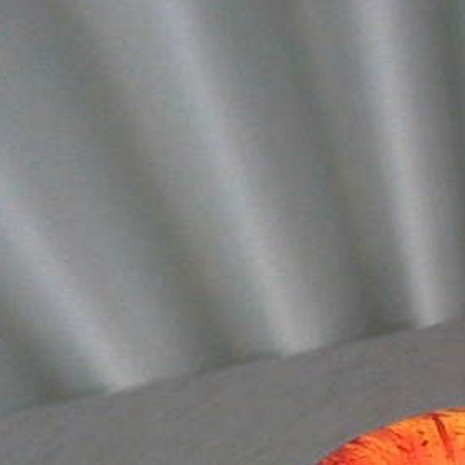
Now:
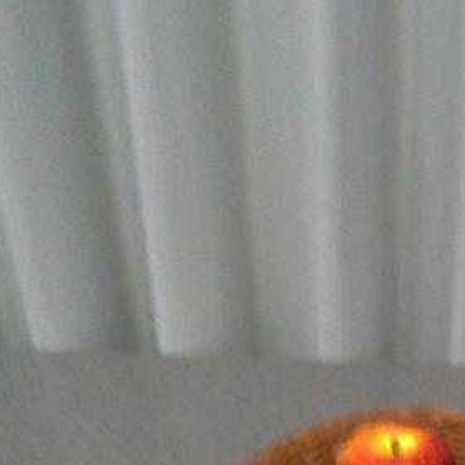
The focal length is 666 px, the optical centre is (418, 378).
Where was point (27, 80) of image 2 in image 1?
out of view
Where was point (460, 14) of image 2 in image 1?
out of view
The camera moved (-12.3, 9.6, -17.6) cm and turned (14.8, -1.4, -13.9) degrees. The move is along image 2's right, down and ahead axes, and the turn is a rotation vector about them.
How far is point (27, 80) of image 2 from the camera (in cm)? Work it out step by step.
Match in image 1: out of view, so can't triangulate
Depth by eye ≈ 55.5 cm
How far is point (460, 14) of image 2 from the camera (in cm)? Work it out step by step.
Match in image 1: out of view, so can't triangulate
Depth by eye ≈ 53.4 cm
